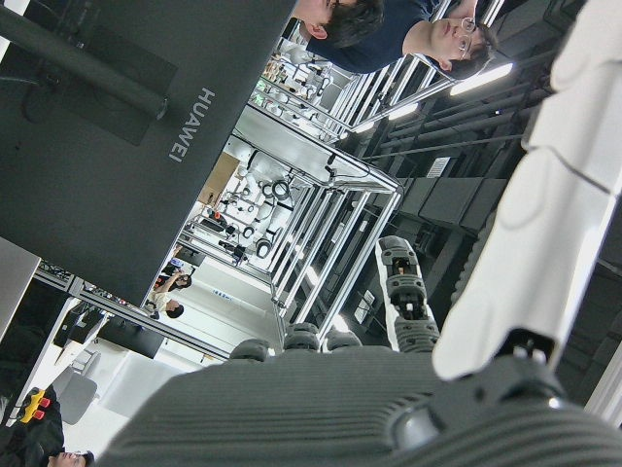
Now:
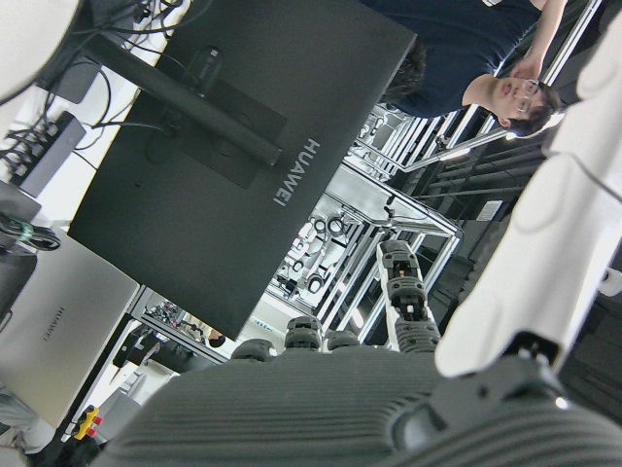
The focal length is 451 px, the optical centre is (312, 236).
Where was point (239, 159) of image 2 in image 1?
[127, 113]
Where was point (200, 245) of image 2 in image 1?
[93, 209]
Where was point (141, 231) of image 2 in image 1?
[27, 197]
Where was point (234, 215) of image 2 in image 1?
[128, 175]
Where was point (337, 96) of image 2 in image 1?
[230, 41]
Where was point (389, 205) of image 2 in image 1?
[330, 165]
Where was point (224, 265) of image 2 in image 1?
[122, 229]
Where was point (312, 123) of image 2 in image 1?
[204, 70]
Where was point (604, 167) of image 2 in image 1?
moved
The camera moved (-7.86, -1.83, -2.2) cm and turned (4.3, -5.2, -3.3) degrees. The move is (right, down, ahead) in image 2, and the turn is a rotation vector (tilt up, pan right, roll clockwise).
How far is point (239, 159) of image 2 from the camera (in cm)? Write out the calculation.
In image 1: (127, 113)
Lens distortion: small
Corrected for the turn = (127, 113) rotated by (-4.3, 5.2, 3.3) degrees = (182, 143)
Shift in x = 182 - 239 = -57 px
Pixels from centre = 182 - 312 = -130 px
Depth = (focal length × move right - pixels from centre × move ahead) / shift = (451 × (-7.86) - (-130) × (-2.2)) / (-57) = (-3544.86 - 286) / (-57) = -3830.86 / (-57) = 67.2 cm
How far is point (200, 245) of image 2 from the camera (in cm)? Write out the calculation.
In image 1: (93, 209)
Lens distortion: small
Corrected for the turn = (93, 209) rotated by (-4.3, 5.2, 3.3) degrees = (143, 232)
Shift in x = 143 - 200 = -57 px
Pixels from centre = 143 - 312 = -169 px
Depth = (focal length × move right - pixels from centre × move ahead) / shift = (451 × (-7.86) - (-169) × (-2.2)) / (-57) = (-3544.86 - 371.8) / (-57) = -3916.66 / (-57) = 68.7 cm
